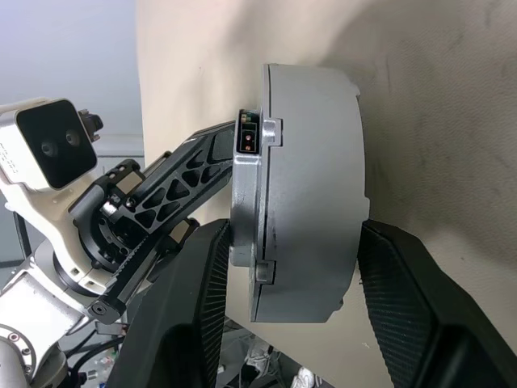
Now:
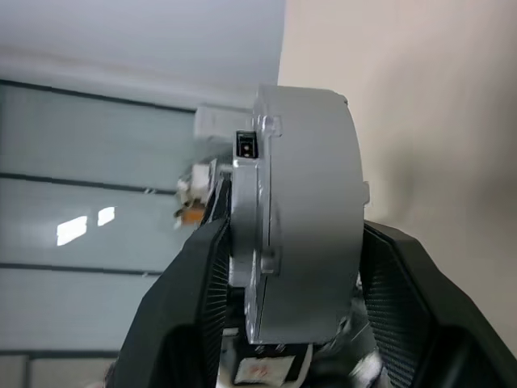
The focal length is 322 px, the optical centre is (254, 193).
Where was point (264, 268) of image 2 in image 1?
on the gripper
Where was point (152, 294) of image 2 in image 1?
on the gripper
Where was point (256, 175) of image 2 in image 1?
moved
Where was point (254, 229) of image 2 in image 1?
on the gripper
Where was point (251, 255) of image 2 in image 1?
on the gripper
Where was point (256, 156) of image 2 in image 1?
on the gripper
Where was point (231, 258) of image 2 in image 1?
on the gripper
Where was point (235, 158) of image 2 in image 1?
on the gripper
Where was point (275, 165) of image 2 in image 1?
moved
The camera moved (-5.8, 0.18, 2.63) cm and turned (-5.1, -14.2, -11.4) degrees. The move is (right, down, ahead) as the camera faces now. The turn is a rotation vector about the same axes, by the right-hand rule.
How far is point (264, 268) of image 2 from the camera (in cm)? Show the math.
Match in image 1: it moves with the camera, so can't triangulate
Estimated depth ≈ 8.3 cm
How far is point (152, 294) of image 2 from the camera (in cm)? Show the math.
Match in image 1: it moves with the camera, so can't triangulate
Estimated depth ≈ 6.6 cm
